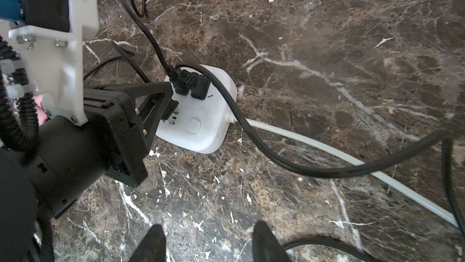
Along the gripper's pointing direction, the white socket block located at (x=194, y=129) lies ahead of the fingertips by 6 in.
